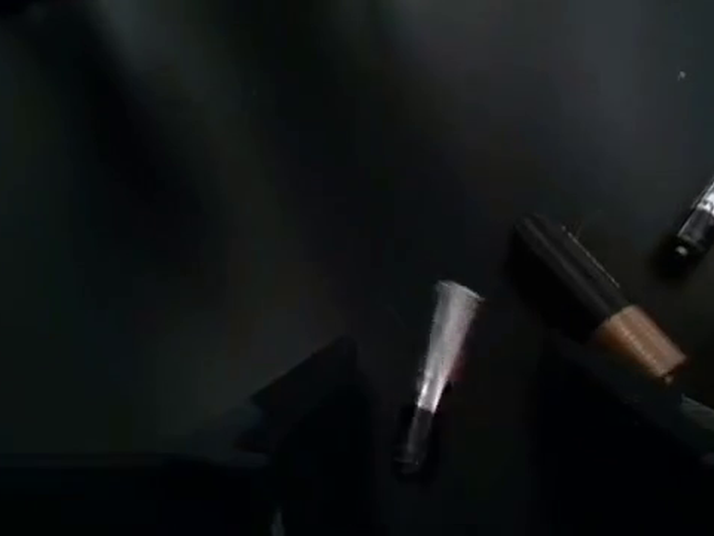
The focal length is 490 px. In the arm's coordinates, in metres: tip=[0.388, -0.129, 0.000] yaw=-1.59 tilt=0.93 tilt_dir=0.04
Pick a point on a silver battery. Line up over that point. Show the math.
Silver battery: at (436, 365)
Spot straight below the gripper: (444, 369)
Gap right in the image ≈ -0.002 m
Gap up in the image ≈ 0.001 m
Image right, in the arm's axes = (cos(yaw), sin(yaw)) = (cos(-1.59), sin(-1.59)) = (-0.019, -1.000)
Image up, in the arm's axes = (-sin(yaw), cos(yaw)) = (1.000, -0.019)
Move = gap right · image right + gap up · image up = -0.002 · (-0.019, -1.000) + 0.001 · (1.000, -0.019) = (0.001, 0.002) m
New position = tip + move = (0.388, -0.129) + (0.001, 0.002) = (0.389, -0.127) m
Length of the move = √(0.001² + 0.002²) = 0.002 m
Already lined up (within 0.02 m)? 0.002 < 0.02, so yes
